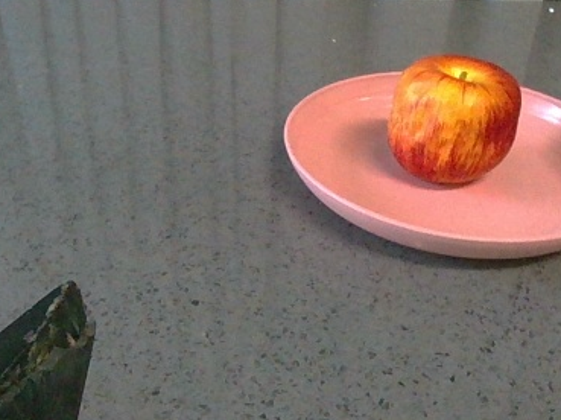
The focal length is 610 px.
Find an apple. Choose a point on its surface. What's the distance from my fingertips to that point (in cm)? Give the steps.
Where the fingertips would meet: at (327, 290), depth ≈ 10.2 cm
Apple: at (452, 124), depth ≈ 30.8 cm
Forward = object depth - fingertip depth = 30.8 - 10.2 = 20.6 cm
Right of the fingertips ≈ 8.1 cm
Down from the fingertips ≈ -4.1 cm
Total distance = sqrt(forward^2 + right^2 + down^2) = sqrt(20.6^2 + 8.1^2 + (-4.1)^2) = 22.5 cm
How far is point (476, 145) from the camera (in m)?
0.313
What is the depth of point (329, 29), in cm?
61.8
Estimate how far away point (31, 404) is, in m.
0.079
